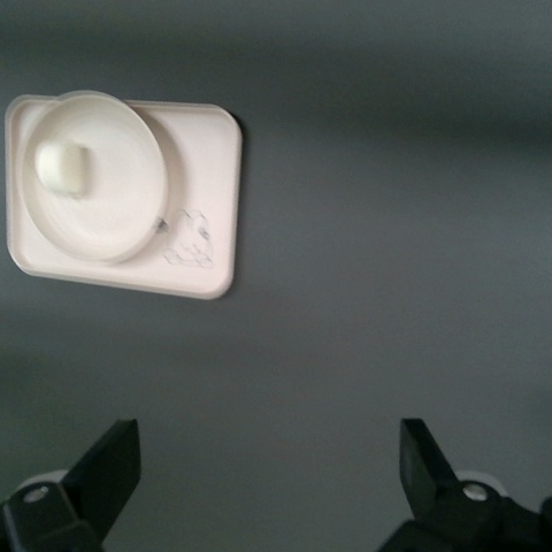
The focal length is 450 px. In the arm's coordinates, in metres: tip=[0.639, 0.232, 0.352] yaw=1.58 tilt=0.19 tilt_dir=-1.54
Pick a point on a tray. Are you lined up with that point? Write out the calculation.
Tray: pixel (207, 171)
Spot straight below the gripper: (337, 291)
Gap right in the picture ≈ -0.153 m
Gap up in the picture ≈ 0.141 m
Picture right, in the arm's axes = (cos(yaw), sin(yaw)) = (cos(1.58), sin(1.58)) = (-0.009, 1.000)
Picture up, in the arm's axes = (-sin(yaw), cos(yaw)) = (-1.000, -0.009)
Move = gap right · picture right + gap up · picture up = -0.153 · (-0.009, 1.000) + 0.141 · (-1.000, -0.009) = (-0.140, -0.154) m
Target = tip + move = (0.639, 0.232) + (-0.140, -0.154) = (0.499, 0.078) m
Distance to move = √((-0.140)² + (-0.154)²) = 0.208 m
Lined up (within 0.02 m)? 0.208 ≥ 0.02, so no
